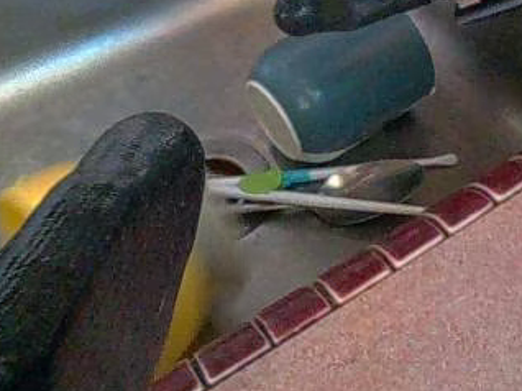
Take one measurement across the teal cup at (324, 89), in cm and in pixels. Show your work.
Physical span ≈ 10.6 cm
Endpoints: (262, 126), (420, 35)
Apparent span = √((420 - 262)² + (126 - 35)²) = 182 px
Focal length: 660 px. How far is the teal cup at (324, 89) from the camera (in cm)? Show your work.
Depth = focal length · physical span / apparent span = 660 · 10.6 / 182 = 38.4 cm
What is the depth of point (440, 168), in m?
0.391
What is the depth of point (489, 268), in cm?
18.3
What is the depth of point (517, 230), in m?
0.192
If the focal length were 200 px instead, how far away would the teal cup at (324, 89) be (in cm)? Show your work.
Depth = focal length · physical span / apparent span = 200 · 10.6 / 182 = 11.6 cm
